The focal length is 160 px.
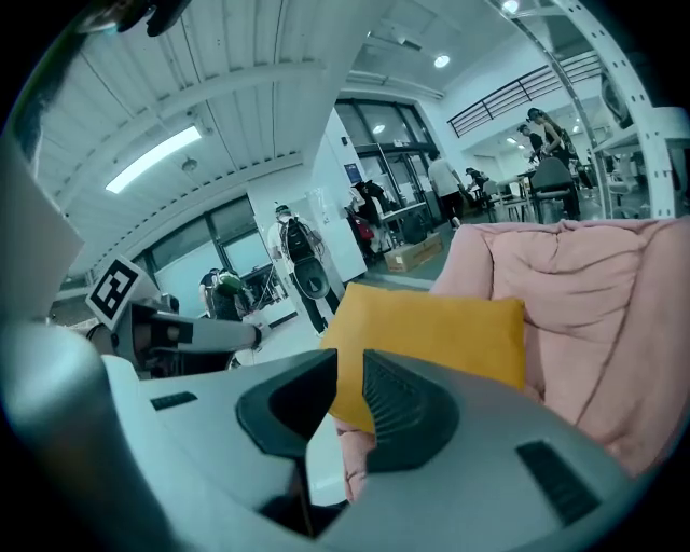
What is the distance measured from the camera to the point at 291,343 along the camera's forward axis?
6.521 ft

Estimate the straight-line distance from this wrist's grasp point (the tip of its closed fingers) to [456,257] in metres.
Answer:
0.482

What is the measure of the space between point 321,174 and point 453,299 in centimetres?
329.6

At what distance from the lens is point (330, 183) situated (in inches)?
114.63

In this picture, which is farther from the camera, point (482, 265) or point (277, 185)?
point (277, 185)

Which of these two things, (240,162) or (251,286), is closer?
(240,162)

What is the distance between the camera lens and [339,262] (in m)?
2.614

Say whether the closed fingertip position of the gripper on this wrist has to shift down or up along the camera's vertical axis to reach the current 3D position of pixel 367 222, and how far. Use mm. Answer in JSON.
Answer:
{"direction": "up", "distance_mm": 984}

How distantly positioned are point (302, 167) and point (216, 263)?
96.77 inches

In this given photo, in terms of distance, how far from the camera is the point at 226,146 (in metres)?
1.549

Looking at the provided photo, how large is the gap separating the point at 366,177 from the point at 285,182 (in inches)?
65.35

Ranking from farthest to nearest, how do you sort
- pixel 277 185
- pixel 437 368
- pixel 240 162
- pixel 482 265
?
pixel 277 185 > pixel 240 162 > pixel 482 265 > pixel 437 368

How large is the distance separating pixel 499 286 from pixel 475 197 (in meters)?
4.825

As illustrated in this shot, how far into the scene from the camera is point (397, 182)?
385.8 centimetres

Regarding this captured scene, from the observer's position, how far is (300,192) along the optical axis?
2.731m

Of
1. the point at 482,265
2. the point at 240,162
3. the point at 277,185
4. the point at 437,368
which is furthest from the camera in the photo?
the point at 277,185

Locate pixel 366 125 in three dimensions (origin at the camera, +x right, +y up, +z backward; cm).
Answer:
(39.7, 389.7, -339.9)

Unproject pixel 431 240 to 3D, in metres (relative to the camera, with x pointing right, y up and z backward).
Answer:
(1.115, 0.443, -2.082)

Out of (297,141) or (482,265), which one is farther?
(297,141)

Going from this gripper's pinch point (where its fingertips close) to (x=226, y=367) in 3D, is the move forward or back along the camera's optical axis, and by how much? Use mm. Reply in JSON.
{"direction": "forward", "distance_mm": 28}

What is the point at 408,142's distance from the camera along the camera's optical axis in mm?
3782

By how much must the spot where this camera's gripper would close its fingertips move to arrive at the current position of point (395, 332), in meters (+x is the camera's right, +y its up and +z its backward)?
(0.107, -0.082, -0.243)

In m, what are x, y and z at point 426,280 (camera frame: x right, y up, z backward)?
(0.759, -0.079, -1.545)

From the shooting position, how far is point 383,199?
9.632ft

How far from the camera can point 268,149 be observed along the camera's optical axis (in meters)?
2.079

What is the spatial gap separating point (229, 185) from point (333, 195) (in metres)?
1.917

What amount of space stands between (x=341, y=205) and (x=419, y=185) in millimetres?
2647
